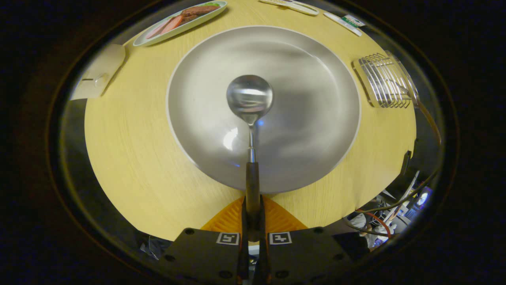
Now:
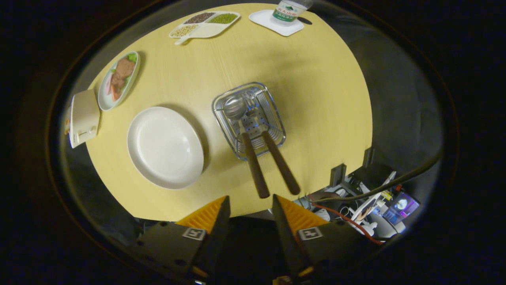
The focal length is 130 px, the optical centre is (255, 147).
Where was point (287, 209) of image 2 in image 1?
on the gripper
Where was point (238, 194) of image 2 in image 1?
[354, 187]
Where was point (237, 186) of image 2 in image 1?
[358, 174]
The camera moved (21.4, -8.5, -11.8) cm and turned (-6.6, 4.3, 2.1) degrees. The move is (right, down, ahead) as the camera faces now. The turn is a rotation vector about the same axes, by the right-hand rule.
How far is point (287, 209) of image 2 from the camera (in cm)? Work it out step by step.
Match in image 1: it moves with the camera, so can't triangulate
Depth ~ 10.7 cm
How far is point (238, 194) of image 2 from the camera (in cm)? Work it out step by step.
Match in image 1: (354, 187)
Lens distortion: too large to triangulate
Depth ~ 31.6 cm
